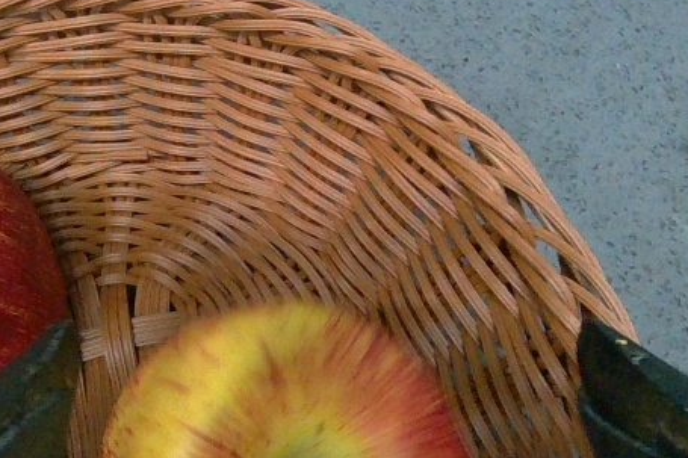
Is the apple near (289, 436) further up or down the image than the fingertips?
down
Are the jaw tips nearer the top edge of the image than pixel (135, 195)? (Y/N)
N
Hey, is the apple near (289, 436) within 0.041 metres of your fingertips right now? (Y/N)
Y
